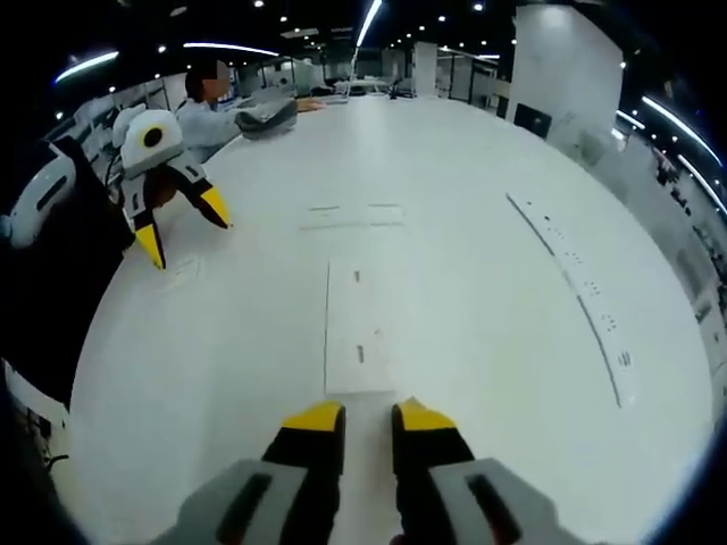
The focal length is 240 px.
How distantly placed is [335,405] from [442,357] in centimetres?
7.5

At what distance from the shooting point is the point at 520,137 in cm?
60.3

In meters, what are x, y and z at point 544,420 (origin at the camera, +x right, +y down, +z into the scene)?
(0.116, 0.087, 0.106)

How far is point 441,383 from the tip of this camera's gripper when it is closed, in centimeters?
3.3

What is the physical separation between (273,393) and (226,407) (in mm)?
34

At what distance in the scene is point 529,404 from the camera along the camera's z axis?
115mm

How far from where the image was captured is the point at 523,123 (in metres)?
1.639

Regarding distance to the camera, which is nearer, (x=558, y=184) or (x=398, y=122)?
(x=558, y=184)

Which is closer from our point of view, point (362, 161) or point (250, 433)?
point (250, 433)

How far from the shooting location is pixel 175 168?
0.576 ft

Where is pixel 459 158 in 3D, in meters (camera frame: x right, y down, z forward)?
(0.164, -0.229, 0.356)

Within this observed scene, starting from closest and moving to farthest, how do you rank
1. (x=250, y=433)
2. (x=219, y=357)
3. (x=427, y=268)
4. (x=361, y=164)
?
1. (x=250, y=433)
2. (x=219, y=357)
3. (x=427, y=268)
4. (x=361, y=164)

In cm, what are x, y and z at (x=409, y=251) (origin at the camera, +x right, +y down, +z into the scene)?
(3.7, -3.1, 20.0)

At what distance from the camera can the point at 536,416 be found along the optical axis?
0.110m

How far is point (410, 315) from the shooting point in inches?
6.34

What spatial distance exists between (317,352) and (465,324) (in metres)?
0.101

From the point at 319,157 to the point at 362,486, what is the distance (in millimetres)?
414

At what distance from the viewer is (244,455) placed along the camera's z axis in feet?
0.327

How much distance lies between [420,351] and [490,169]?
0.356 m

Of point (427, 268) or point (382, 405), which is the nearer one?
point (382, 405)

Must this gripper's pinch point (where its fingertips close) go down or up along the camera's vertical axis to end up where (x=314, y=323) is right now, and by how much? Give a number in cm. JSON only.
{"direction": "up", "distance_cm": 3.2}

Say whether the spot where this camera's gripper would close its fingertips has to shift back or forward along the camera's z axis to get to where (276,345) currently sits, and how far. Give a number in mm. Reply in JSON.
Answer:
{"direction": "forward", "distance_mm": 19}

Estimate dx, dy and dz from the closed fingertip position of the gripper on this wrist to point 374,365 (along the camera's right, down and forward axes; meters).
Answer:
(-0.007, -0.009, 0.011)

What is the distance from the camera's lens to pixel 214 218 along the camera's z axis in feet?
0.648

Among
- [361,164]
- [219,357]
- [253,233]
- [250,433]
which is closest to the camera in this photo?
[250,433]

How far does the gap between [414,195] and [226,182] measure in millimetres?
294

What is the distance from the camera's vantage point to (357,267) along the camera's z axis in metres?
0.189
